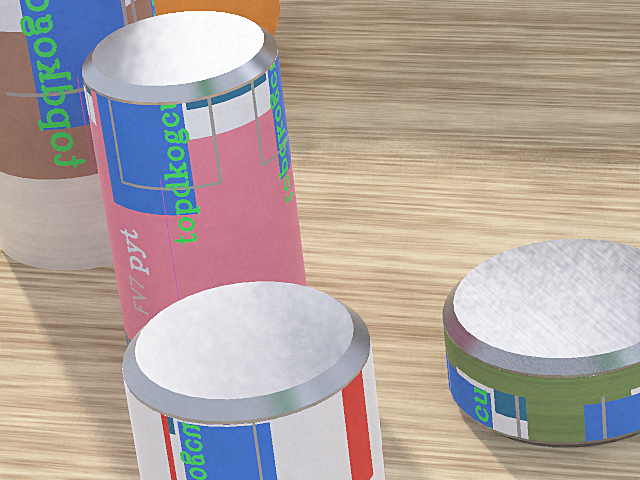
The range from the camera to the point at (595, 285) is 79 cm.
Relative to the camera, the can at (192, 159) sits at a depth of 77 cm.
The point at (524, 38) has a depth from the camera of 105 cm.
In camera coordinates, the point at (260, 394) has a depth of 59 cm.
